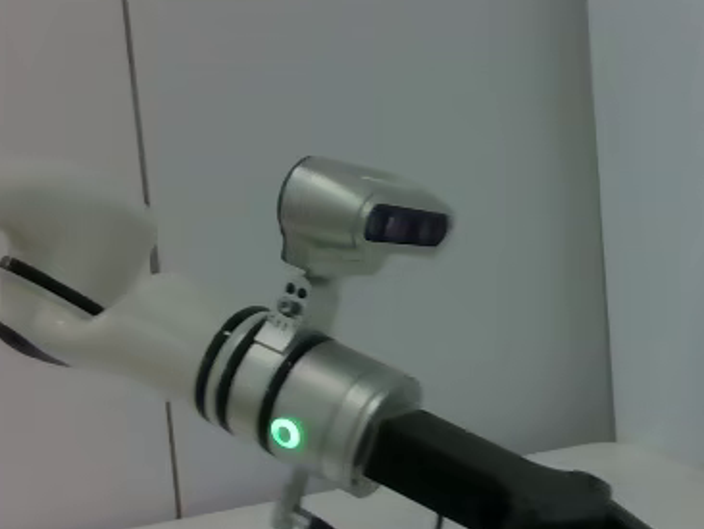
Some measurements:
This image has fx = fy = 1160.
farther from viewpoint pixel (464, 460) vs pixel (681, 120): pixel (681, 120)
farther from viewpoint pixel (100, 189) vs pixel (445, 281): pixel (445, 281)
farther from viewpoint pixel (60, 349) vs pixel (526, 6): pixel (526, 6)
